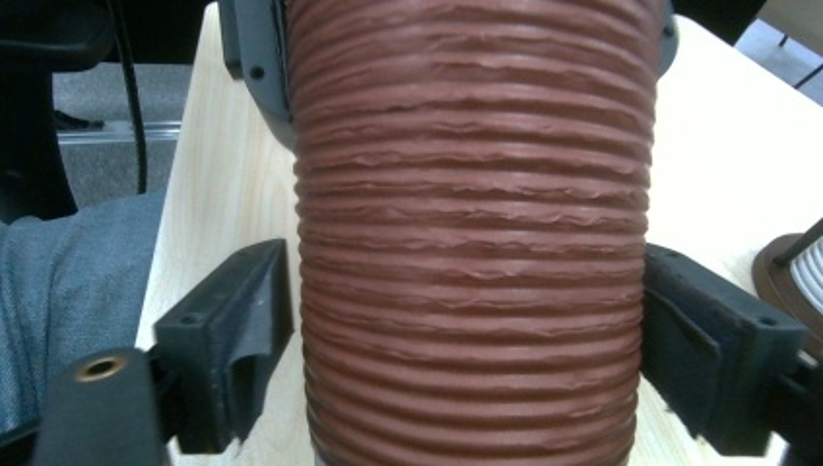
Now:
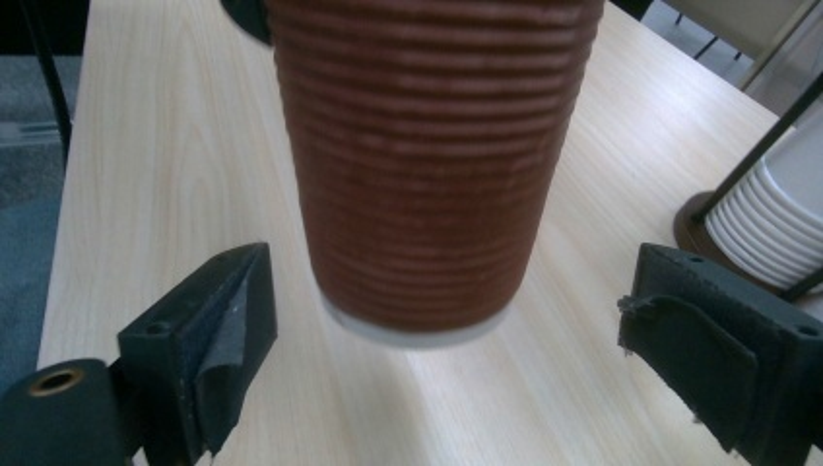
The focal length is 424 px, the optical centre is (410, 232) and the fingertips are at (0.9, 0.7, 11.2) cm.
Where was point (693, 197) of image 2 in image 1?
[779, 238]
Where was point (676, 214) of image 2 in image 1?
[756, 255]
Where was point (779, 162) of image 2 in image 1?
out of view
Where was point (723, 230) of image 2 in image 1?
[810, 276]
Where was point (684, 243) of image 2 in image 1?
[762, 286]
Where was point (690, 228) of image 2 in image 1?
[771, 270]
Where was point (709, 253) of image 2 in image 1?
[791, 300]
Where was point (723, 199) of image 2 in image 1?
[812, 244]
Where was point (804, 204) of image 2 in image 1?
out of view
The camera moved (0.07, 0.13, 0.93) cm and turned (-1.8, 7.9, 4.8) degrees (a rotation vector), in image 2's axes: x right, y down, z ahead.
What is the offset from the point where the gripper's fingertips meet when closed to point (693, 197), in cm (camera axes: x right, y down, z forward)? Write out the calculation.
Match in image 1: (779, 238)
Lens distortion: small
Without the rotation = (779, 238) rotated by (1.8, -7.9, -4.8) degrees = (686, 199)
Parallax in x = 686 - 693 = -7 px, too small to triangulate
Estimated depth ≈ 28.6 cm
Right of the camera ≈ 19.3 cm
Down from the camera ≈ -2.4 cm
Offset = (right, down, depth) - fingertips = (19.3, -2.4, 28.6) - (0.9, 0.7, 11.2) = (18.4, -3.1, 17.4) cm
Is that point where the fingertips would close? no
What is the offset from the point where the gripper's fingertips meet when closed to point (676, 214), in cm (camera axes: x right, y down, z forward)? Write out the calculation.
Match in image 1: (756, 255)
Lens distortion: small
Without the rotation = (756, 255) rotated by (1.8, -7.9, -4.8) degrees = (668, 216)
Parallax in x = 668 - 676 = -8 px, too small to triangulate
Estimated depth ≈ 28.3 cm
Right of the camera = (x - centre x) · depth / focal length = (676 - 410) · 28.3 / 424 = 17.8 cm
Down from the camera = (y - centre y) · depth / focal length = (214 - 232) · 28.3 / 424 = -1.2 cm
Offset = (right, down, depth) - fingertips = (17.8, -1.2, 28.3) - (0.9, 0.7, 11.2) = (16.9, -1.9, 17.1) cm
Is that point where the fingertips would close? no
